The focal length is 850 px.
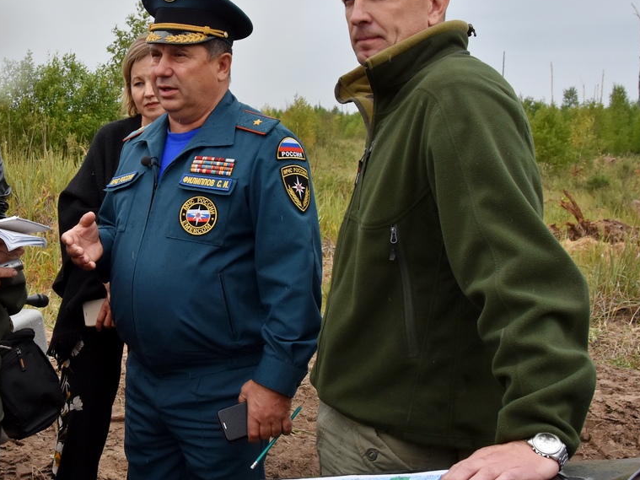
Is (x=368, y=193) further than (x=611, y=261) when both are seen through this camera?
No

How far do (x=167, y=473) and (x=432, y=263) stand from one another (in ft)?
4.94

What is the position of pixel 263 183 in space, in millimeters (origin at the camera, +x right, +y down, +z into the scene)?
(-187, -187, 2802)

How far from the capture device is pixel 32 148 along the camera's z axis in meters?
10.6

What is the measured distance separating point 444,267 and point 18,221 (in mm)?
1297

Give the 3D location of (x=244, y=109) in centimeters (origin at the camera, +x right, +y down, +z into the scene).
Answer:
(-27, -47, 306)

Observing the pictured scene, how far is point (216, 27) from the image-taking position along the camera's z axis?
2969mm

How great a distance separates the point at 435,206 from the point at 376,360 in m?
0.40

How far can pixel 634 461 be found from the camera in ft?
5.82

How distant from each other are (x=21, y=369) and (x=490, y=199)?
5.54ft

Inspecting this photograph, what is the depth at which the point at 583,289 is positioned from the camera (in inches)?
64.8

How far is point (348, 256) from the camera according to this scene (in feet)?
7.18

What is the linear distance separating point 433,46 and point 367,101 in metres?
0.33

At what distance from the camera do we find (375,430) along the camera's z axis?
213cm

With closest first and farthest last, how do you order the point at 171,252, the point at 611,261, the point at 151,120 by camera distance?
the point at 171,252, the point at 151,120, the point at 611,261

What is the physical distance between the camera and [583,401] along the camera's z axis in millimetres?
1588

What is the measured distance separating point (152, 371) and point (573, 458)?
215 cm

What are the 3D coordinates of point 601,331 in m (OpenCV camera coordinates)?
(2.02, 0.66, 6.29)

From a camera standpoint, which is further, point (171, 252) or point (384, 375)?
point (171, 252)

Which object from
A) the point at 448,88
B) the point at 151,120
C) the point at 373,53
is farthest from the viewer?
the point at 151,120

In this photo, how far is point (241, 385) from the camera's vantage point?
2.82m

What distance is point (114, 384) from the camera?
343cm

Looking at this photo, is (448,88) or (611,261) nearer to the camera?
(448,88)
